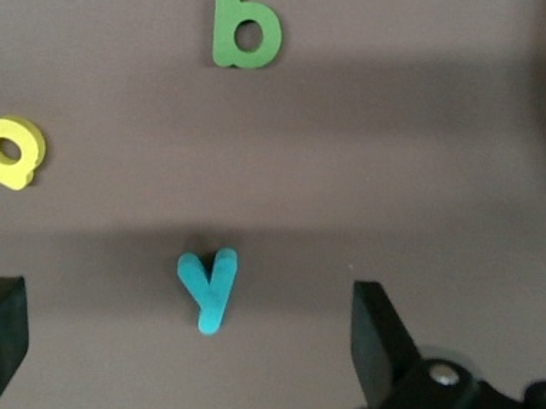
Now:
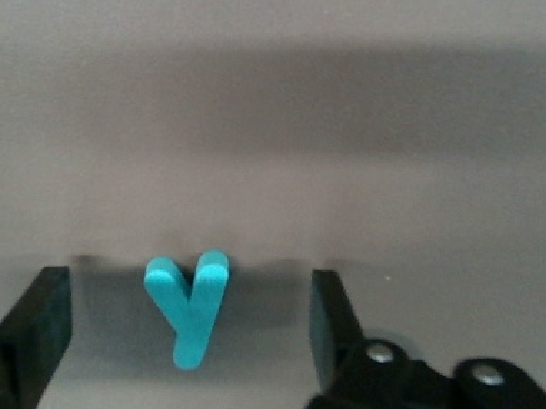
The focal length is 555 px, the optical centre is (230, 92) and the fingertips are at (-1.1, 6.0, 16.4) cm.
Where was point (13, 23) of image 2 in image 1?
[83, 91]
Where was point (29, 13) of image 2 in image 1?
[94, 84]
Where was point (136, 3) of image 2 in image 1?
[170, 77]
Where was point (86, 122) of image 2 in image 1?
[134, 159]
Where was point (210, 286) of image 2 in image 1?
[225, 272]
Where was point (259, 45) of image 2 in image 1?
[257, 104]
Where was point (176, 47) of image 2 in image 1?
[199, 107]
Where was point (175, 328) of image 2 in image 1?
[199, 303]
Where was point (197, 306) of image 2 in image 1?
[216, 288]
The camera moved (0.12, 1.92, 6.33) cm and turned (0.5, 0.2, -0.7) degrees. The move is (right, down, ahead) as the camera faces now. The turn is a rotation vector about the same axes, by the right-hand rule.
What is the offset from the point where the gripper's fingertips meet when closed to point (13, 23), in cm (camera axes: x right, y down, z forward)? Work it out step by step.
In image 1: (83, 91)
Lens distortion: small
With the camera's turn undone = (83, 91) rotated by (-0.5, -0.2, 0.7) degrees = (81, 94)
Parallax in y = 94 - 23 = 71 px
Pixels from centre = 94 - 92 = 2 px
Depth = (focal length * move down - pixels from centre * move ahead) / parallax = (555 * 1.92 - 2 * 6.33) / 71 = (1065.6 - 12.66) / 71 = 1052.94 / 71 = 14.8 cm
Right of the camera = (x - centre x) * depth / focal length = (13 - 230) * 14.8 / 555 = -5.8 cm
Down from the camera = (y - centre y) * depth / focal length = (23 - 92) * 14.8 / 555 = -1.8 cm
From the fingertips = (right, down, depth) - fingertips = (-5.8, -1.8, 14.8) - (-1.1, 6.0, 16.4) = (-4.7, -7.8, -1.6) cm
Between the fingers? no
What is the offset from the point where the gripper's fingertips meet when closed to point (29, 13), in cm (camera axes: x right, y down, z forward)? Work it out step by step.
In image 1: (94, 84)
Lens distortion: small
With the camera's turn undone = (94, 84) rotated by (-0.5, -0.2, 0.7) degrees = (92, 87)
Parallax in y = 87 - 13 = 74 px
Pixels from centre = 87 - 92 = -5 px
Depth = (focal length * move down - pixels from centre * move ahead) / parallax = (555 * 1.92 - (-5) * 6.33) / 74 = (1065.6 - (-31.65)) / 74 = 1097.25 / 74 = 14.8 cm
Right of the camera = (x - centre x) * depth / focal length = (29 - 230) * 14.8 / 555 = -5.4 cm
Down from the camera = (y - centre y) * depth / focal length = (13 - 92) * 14.8 / 555 = -2.1 cm
From the fingertips = (right, down, depth) - fingertips = (-5.4, -2.1, 14.8) - (-1.1, 6.0, 16.4) = (-4.3, -8.1, -1.6) cm
Between the fingers? no
